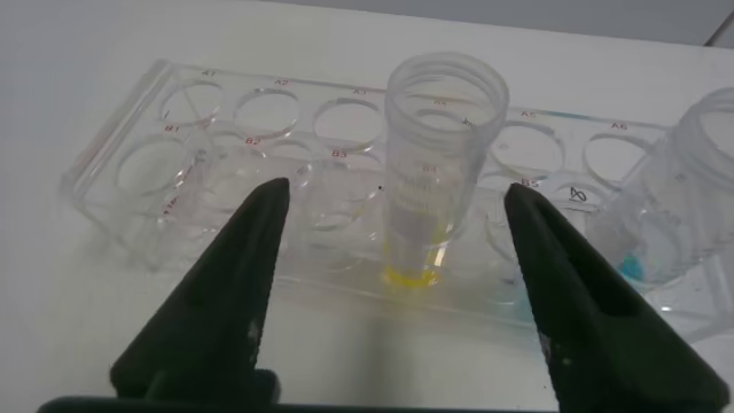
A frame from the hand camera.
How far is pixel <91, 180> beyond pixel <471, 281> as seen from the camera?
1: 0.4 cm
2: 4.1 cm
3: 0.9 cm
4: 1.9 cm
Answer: 2
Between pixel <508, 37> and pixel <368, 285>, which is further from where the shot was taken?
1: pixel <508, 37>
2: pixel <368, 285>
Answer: 1
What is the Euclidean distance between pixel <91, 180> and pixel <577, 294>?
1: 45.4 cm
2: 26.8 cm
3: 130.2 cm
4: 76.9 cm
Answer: 2
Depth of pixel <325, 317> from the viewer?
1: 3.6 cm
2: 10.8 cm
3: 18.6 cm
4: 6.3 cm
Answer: 3
